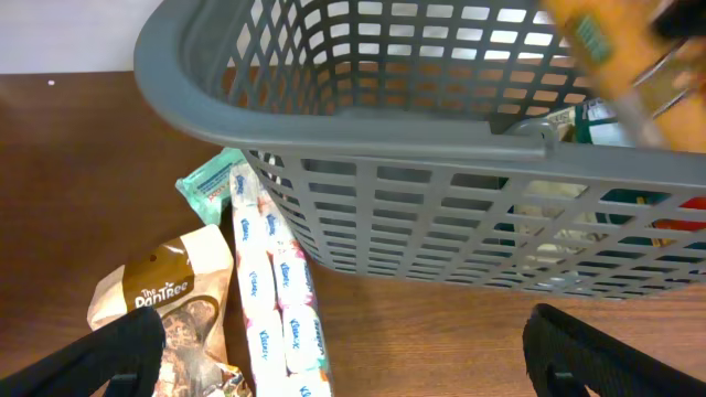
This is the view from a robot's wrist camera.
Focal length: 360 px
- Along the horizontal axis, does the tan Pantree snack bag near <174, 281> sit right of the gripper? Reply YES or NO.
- NO
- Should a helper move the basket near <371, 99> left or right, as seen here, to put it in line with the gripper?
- left
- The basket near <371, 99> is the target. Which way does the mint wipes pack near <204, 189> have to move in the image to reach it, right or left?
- right
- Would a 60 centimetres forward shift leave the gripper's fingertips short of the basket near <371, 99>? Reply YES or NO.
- NO
